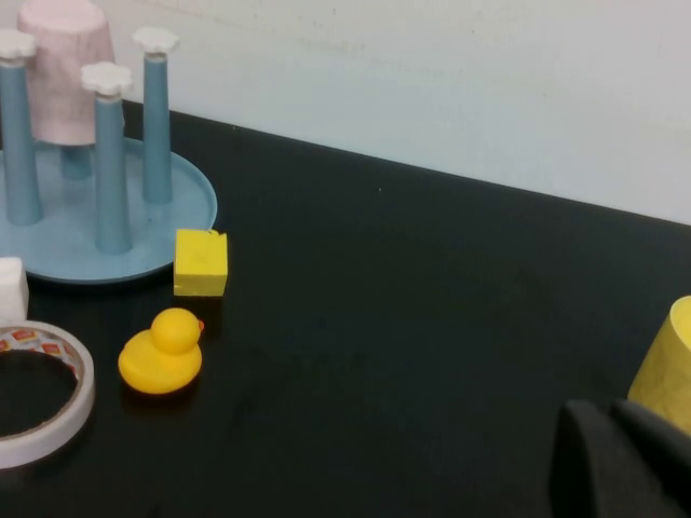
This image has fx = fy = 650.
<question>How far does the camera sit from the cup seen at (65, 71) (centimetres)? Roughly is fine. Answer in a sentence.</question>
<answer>From the lens, the cup seen at (65, 71) is about 36 cm away.</answer>
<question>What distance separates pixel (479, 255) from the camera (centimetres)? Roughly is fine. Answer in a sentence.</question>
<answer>Pixel (479, 255) has a depth from the camera of 46 cm.</answer>
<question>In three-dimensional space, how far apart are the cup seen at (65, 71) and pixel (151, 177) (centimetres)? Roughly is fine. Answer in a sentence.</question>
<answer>The estimated distance from pixel (151, 177) to the cup seen at (65, 71) is 8 cm.</answer>
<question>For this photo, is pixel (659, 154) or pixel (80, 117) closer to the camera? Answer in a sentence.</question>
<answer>Of pixel (80, 117) and pixel (659, 154), the one nearer the lens is pixel (80, 117).</answer>
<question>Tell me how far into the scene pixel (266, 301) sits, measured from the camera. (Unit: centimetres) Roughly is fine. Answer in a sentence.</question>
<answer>The estimated depth of pixel (266, 301) from the camera is 39 cm.</answer>
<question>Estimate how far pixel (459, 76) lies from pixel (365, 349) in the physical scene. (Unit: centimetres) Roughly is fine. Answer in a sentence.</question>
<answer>The 3D distance between pixel (365, 349) and pixel (459, 76) comes to 23 cm.</answer>
